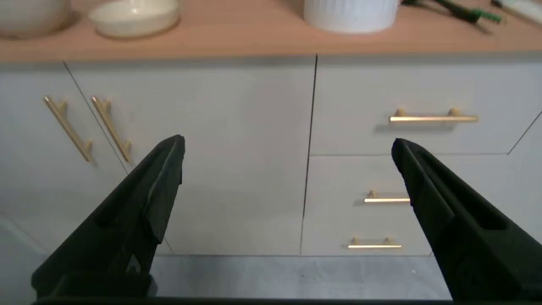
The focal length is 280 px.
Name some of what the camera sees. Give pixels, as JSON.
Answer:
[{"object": "dish", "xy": [134, 17]}]

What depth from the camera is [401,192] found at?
558 millimetres

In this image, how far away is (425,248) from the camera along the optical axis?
0.72 meters

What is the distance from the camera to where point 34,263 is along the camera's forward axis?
2.444ft
